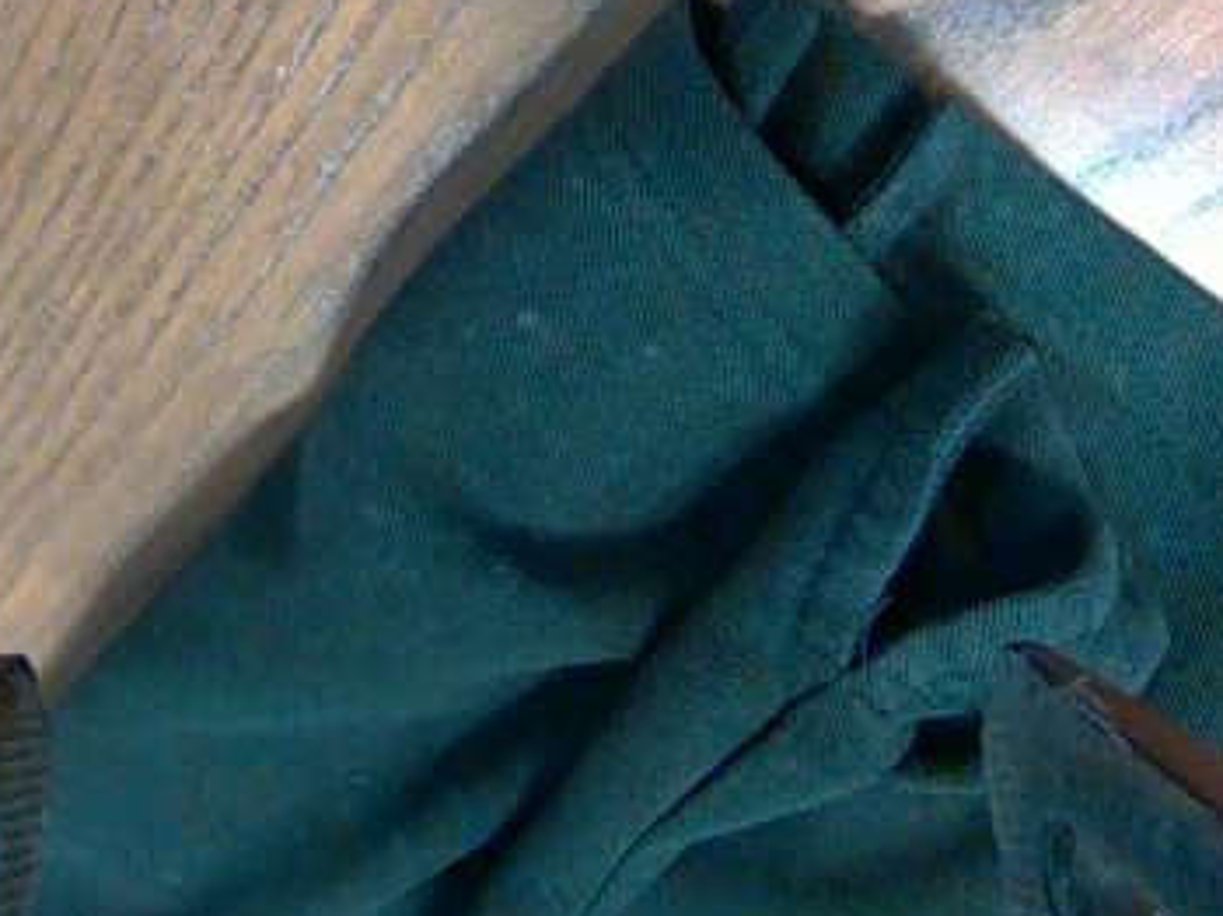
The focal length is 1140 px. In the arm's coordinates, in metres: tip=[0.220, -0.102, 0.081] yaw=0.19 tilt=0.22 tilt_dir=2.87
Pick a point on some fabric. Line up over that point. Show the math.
Fabric: at (791, 424)
Where the gripper would land: (606, 417)
Offset right in the picture ~ 0.025 m
Offset up in the picture ~ 0.000 m
Picture right, in the arm's axes = (cos(yaw), sin(yaw)) = (cos(0.19), sin(0.19)) = (0.982, 0.189)
Picture up, in the arm's axes = (-sin(yaw), cos(yaw)) = (-0.189, 0.982)
Move = offset right * picture right + offset up * picture up = 0.025 * (0.982, 0.189) + 0.000 * (-0.189, 0.982) = (0.025, 0.005) m
New position = tip + move = (0.220, -0.102) + (0.025, 0.005) = (0.245, -0.097) m
Distance to move = sqrt(0.025**2 + 0.005**2) = 0.025 m
Lined up before the move (within 0.02 m)? 0.025 >= 0.02, so no
